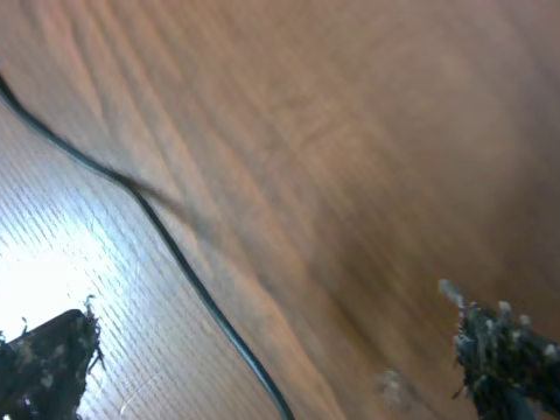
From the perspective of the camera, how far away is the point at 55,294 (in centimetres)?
20.5

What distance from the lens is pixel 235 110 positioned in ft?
0.711

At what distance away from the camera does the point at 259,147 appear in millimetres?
216

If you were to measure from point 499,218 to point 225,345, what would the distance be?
170 millimetres

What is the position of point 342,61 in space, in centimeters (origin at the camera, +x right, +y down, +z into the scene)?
(3.6, -8.7, 22.1)

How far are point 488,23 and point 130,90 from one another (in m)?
0.215

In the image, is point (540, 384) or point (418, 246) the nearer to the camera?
point (540, 384)

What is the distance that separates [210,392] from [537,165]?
0.740 ft

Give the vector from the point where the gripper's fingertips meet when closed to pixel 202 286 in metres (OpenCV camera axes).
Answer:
(-0.040, 0.008, 0.114)

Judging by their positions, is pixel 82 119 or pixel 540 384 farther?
pixel 82 119

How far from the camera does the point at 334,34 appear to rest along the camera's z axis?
0.222 meters

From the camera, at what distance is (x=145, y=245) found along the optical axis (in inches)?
8.22

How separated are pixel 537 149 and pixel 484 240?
62mm

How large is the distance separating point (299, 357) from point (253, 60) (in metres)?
0.171

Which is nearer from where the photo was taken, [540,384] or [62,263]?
[540,384]

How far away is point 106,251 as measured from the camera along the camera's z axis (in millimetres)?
208

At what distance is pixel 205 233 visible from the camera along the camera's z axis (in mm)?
211

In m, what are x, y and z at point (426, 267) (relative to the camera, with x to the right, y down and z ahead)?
(0.082, 0.032, 0.214)

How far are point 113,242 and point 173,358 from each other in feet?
0.237

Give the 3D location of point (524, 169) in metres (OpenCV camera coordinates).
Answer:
(0.141, -0.023, 0.221)

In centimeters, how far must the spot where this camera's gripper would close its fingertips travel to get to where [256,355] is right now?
12.1

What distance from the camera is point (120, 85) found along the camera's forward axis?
215 mm

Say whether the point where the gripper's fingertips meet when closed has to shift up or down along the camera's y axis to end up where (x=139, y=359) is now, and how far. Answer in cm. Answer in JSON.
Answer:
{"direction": "down", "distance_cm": 4.8}

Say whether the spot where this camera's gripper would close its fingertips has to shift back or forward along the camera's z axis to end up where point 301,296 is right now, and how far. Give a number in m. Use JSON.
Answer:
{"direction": "forward", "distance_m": 0.116}

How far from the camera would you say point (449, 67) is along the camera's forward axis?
0.734ft
